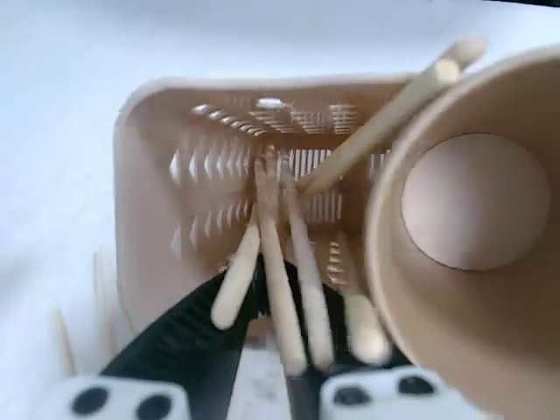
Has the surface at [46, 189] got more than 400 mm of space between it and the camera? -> no
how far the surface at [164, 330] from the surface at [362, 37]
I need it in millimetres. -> Close to 314 mm.
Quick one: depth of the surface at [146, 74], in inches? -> It's 13.3 in away.
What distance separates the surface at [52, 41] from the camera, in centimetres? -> 36.3 cm, roughly.
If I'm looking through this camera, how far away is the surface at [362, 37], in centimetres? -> Depth: 33.8 cm.
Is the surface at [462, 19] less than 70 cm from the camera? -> yes
